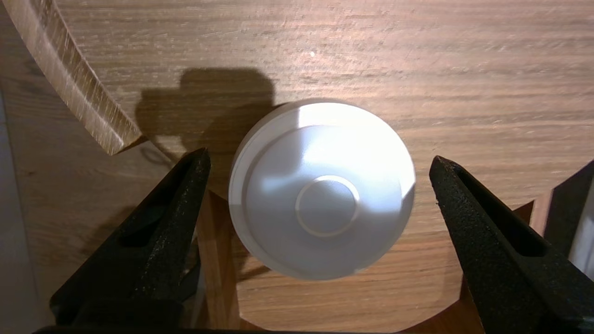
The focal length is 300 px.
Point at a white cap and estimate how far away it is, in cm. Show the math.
Pixel: (322, 182)
Edges: (231, 176), (412, 204)
Size in pixels = √((412 - 231)² + (204 - 176)²) = 183 px
Physical size ≈ 7.5 cm
Depth = focal length · physical size / size in pixels = 300 · 7.5 / 183 = 12.3 cm
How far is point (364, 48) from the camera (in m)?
0.170
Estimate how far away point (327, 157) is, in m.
0.115
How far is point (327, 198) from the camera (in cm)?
11.8
